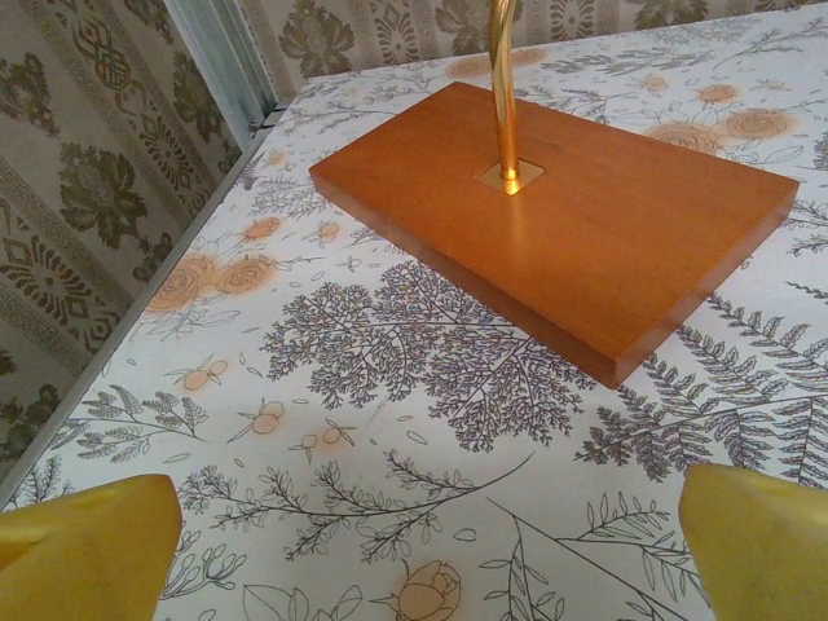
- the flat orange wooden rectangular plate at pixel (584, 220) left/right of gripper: right
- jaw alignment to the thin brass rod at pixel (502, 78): right 3.3 centimeters, up 6.8 centimeters
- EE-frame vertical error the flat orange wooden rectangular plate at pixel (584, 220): up 1.3 centimeters
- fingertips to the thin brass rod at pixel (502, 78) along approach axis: 16.2 centimeters
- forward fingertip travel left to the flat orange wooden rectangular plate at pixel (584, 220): 14.2 centimeters
